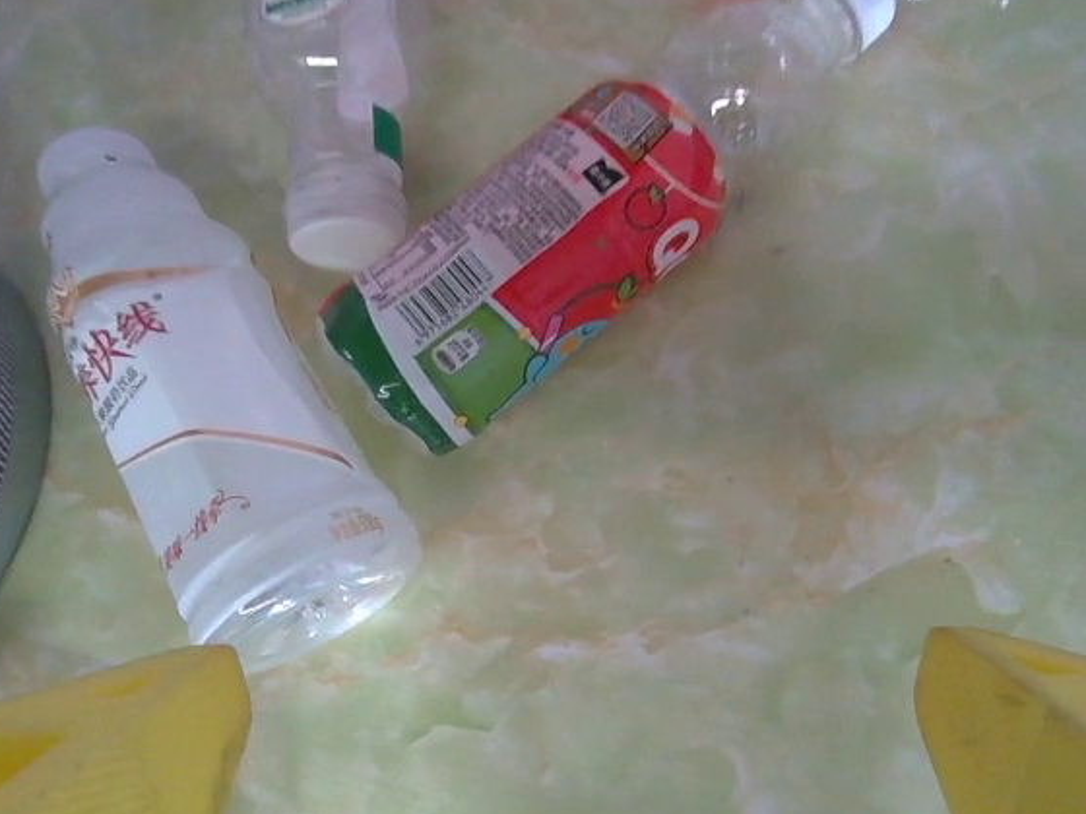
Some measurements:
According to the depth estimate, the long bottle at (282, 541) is 197 mm from the camera.
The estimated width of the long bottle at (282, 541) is 61 mm.
